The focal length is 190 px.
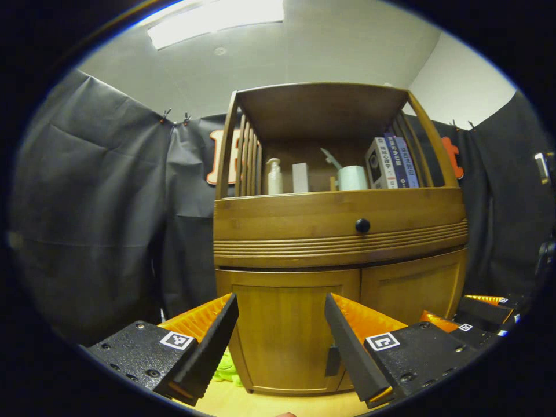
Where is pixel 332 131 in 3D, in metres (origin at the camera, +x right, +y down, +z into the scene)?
(0.203, -0.330, 0.618)

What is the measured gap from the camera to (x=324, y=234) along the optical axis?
29.1cm

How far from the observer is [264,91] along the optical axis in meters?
0.441

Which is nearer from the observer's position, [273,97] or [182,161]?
[273,97]

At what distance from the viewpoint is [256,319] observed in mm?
304

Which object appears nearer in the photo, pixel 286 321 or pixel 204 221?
pixel 286 321

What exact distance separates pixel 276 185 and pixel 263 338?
18.88 inches

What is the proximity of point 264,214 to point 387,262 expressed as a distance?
0.237 meters

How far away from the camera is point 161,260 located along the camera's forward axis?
0.599 m

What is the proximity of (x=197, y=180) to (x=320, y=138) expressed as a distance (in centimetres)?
56.1

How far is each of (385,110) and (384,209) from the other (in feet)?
1.446

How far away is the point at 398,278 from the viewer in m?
0.261

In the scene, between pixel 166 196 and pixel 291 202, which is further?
pixel 166 196

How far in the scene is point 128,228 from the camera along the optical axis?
0.459 meters

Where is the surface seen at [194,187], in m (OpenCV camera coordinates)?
(-0.366, -0.105, 0.748)

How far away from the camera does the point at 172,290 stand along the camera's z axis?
1.945ft

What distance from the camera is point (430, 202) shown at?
0.259 meters

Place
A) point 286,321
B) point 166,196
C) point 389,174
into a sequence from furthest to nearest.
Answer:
point 166,196
point 389,174
point 286,321

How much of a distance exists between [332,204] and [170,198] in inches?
25.74

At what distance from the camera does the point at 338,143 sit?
0.657 m

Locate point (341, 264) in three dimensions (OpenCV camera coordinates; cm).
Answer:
(10.7, 10.8, 28.6)

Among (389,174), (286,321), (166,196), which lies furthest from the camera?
(166,196)

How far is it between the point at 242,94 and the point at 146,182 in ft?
1.596
